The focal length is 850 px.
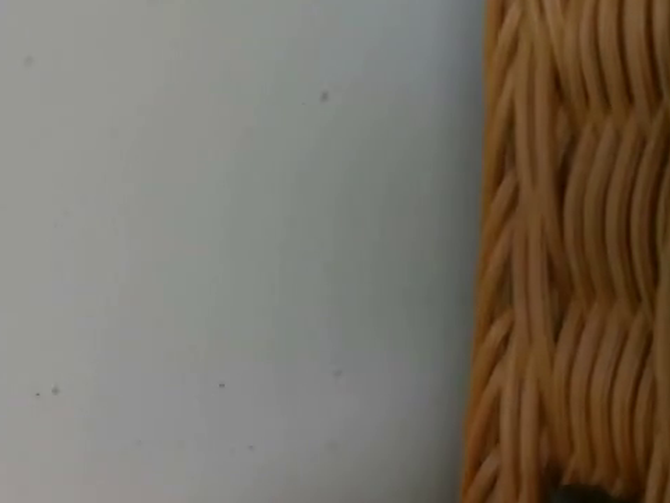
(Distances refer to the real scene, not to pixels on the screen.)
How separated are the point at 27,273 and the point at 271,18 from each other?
0.061m

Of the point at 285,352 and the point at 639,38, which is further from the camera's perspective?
the point at 285,352

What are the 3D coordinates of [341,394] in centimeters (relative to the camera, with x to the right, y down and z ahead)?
(0.1, 2.7, 15.8)

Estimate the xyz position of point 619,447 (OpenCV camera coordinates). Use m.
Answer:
(0.037, 0.026, 0.112)

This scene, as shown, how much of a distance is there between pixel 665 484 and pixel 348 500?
0.072 meters

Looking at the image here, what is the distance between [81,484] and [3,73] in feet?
0.222

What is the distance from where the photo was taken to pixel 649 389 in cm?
10.9

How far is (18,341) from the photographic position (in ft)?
0.447

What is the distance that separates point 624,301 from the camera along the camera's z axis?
0.115 m

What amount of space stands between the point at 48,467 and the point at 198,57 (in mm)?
75

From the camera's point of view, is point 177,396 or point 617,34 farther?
point 177,396

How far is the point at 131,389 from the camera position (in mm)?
146

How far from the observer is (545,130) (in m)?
0.127

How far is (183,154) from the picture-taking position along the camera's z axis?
0.156 m

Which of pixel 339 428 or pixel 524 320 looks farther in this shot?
pixel 339 428

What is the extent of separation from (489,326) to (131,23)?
3.18 inches

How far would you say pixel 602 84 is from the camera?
121mm

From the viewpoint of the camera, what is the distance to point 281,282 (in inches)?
6.13

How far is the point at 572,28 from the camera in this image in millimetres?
125

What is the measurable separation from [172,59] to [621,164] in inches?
3.19

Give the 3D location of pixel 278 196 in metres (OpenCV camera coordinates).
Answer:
(-0.010, -0.010, 0.155)
